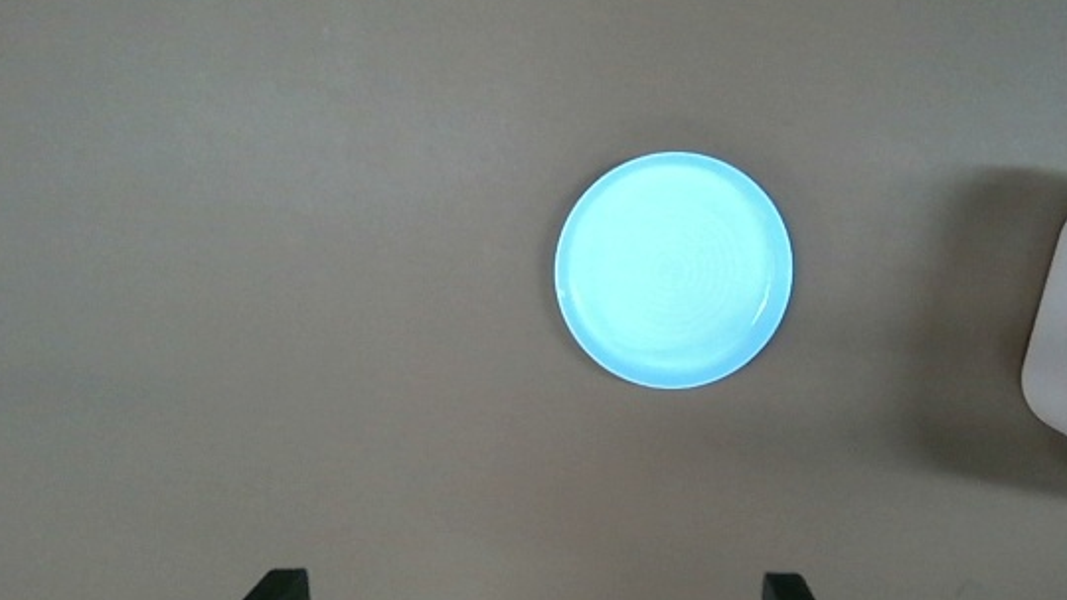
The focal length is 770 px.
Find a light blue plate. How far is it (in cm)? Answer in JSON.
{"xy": [676, 247], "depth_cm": 60.9}
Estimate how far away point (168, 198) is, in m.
0.615
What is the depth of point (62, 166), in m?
0.613
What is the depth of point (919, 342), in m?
0.625
